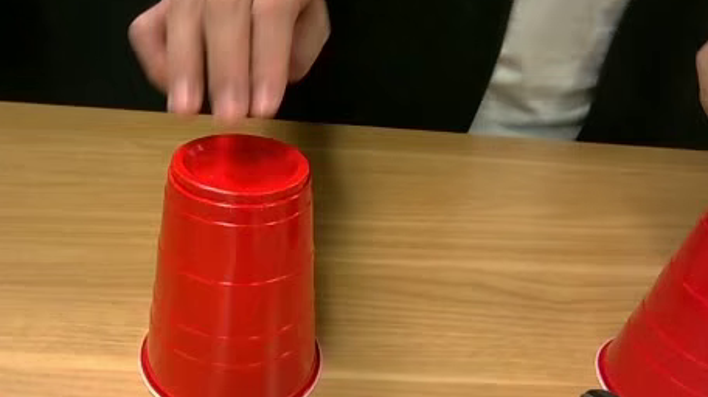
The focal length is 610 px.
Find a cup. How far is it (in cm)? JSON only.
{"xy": [230, 349], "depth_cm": 26.0}
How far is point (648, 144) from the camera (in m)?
0.681
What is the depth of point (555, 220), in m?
0.479
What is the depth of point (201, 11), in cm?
26.2
